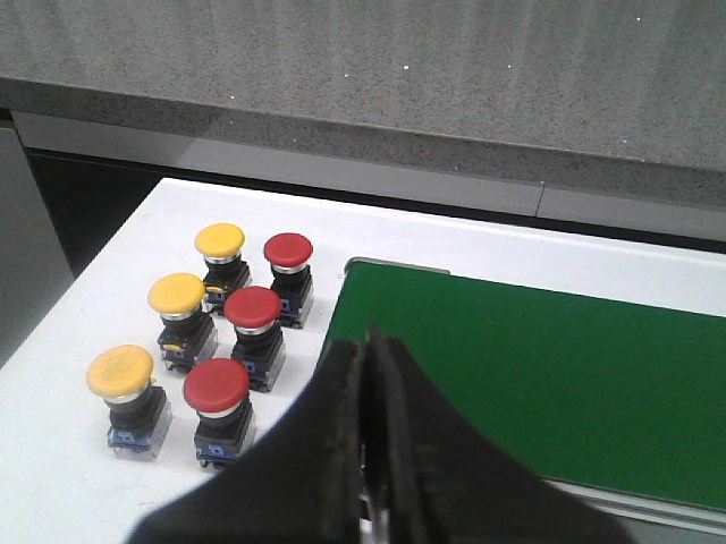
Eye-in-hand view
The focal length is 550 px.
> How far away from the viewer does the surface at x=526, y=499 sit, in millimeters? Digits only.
64
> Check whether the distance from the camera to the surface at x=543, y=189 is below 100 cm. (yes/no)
Yes
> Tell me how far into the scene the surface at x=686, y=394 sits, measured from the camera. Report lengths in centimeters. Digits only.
34.6
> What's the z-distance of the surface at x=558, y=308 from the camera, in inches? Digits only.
15.7
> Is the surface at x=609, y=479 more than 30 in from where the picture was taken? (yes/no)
No
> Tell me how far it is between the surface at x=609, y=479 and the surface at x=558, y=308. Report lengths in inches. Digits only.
5.0
